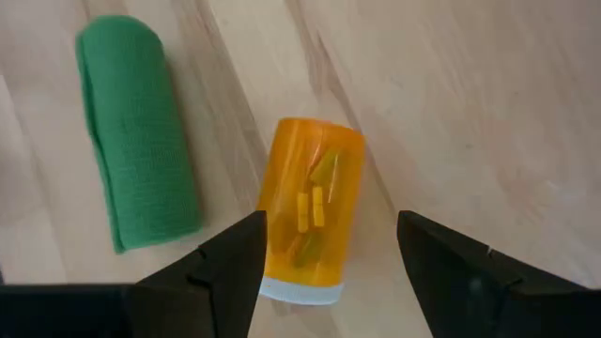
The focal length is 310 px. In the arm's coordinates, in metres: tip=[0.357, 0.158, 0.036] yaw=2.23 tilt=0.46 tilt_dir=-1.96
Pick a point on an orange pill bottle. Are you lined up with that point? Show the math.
Orange pill bottle: at (315, 211)
Spot straight below the gripper: (331, 221)
Error right in the picture ≈ -0.006 m
Error up in the picture ≈ 0.003 m
Picture right, in the arm's axes = (cos(yaw), sin(yaw)) = (cos(2.23), sin(2.23)) = (-0.612, 0.790)
Picture up, in the arm's axes = (-sin(yaw), cos(yaw)) = (-0.790, -0.612)
Move = error right · picture right + error up · picture up = -0.006 · (-0.612, 0.790) + 0.003 · (-0.790, -0.612) = (0.001, -0.007) m
Goal = tip + move = (0.357, 0.158) + (0.001, -0.007) = (0.358, 0.151) m
Distance to move = √(0.001² + (-0.007)²) = 0.007 m
Lined up (within 0.02 m)? 0.007 < 0.02, so yes
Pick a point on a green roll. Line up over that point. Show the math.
Green roll: at (136, 131)
Spot straight below the gripper: (331, 221)
Error right in the picture ≈ -0.088 m
Error up in the picture ≈ 0.037 m
Picture right, in the arm's axes = (cos(yaw), sin(yaw)) = (cos(2.23), sin(2.23)) = (-0.612, 0.790)
Picture up, in the arm's axes = (-sin(yaw), cos(yaw)) = (-0.790, -0.612)
Move = error right · picture right + error up · picture up = -0.088 · (-0.612, 0.790) + 0.037 · (-0.790, -0.612) = (0.025, -0.092) m
Goal = tip + move = (0.357, 0.158) + (0.025, -0.092) = (0.382, 0.066) m
Distance to move = √(0.025² + (-0.092)²) = 0.095 m
Lined up before the move (within 0.02 m)? 0.095 ≥ 0.02, so no
